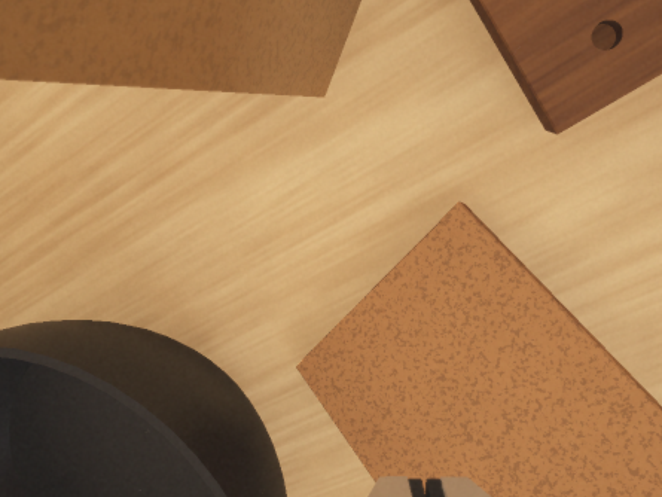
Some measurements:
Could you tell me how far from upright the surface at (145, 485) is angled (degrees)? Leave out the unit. 90
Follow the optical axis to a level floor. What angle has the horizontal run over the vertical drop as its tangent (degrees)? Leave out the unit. 19
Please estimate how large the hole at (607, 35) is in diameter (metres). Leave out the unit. 0.006
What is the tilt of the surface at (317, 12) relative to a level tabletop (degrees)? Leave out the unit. 90
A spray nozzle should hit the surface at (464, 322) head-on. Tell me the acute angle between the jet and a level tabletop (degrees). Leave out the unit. 66
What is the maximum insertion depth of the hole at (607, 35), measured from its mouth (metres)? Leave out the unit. 0.007
